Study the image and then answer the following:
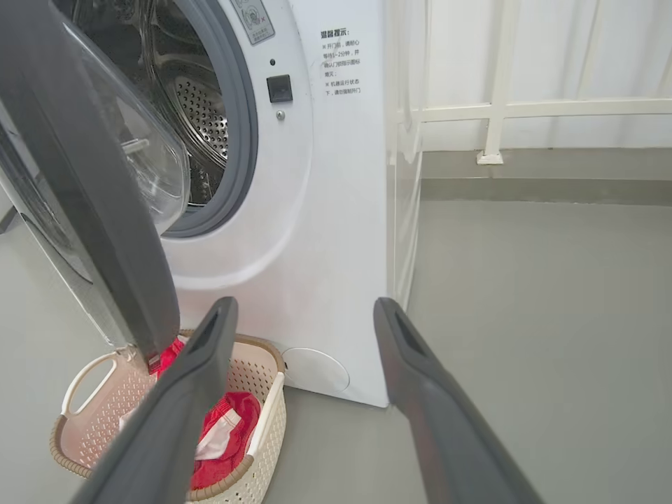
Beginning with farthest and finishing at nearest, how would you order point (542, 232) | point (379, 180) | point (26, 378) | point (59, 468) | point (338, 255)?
point (542, 232) > point (26, 378) > point (59, 468) > point (338, 255) > point (379, 180)

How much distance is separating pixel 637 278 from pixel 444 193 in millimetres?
536

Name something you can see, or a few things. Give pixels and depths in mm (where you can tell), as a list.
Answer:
- door (78, 182)
- white railing (546, 108): 1074 mm
- basket (267, 413): 388 mm
- washing machine (322, 210): 358 mm

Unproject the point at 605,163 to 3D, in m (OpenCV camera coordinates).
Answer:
(0.790, -0.259, 1.097)

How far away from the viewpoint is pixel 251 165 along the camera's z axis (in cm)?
37.6

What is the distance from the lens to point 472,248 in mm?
904

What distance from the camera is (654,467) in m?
0.43

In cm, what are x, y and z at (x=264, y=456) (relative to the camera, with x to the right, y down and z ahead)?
(-8.6, 25.1, 39.4)

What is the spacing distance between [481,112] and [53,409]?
134.5 cm

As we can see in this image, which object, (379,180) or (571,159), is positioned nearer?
(379,180)

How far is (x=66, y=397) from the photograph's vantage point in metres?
0.42

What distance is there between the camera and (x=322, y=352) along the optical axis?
0.48 meters

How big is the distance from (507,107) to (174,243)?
3.453ft

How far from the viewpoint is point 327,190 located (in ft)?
1.13

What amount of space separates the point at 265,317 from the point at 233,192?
18.3 cm

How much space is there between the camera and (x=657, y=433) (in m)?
0.46

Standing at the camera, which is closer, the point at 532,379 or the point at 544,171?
the point at 532,379

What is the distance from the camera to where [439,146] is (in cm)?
126.9
